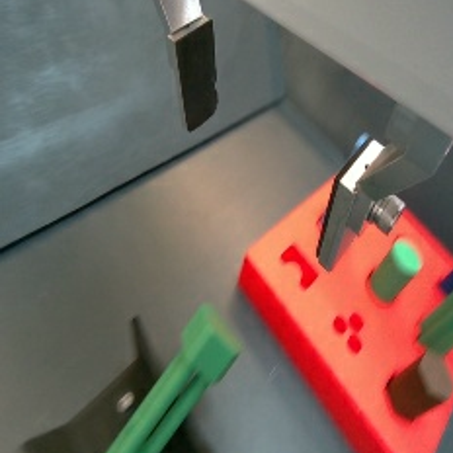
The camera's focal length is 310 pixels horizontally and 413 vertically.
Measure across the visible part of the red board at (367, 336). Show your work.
Physical span ≈ 18.7 cm
Edge pixels: (307, 379), (436, 288)
Apparent span = √((436 - 307)² + (379 - 288)²) = 158 px
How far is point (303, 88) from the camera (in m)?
0.562
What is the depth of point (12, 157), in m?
0.336
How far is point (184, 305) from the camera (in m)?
0.352
